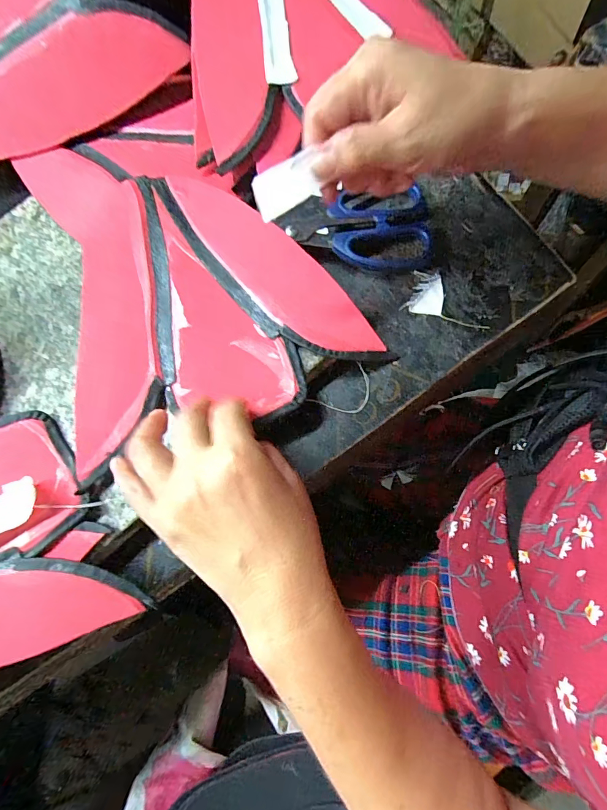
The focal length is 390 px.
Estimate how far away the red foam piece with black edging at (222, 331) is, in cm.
29.8
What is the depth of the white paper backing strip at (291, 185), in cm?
22.7
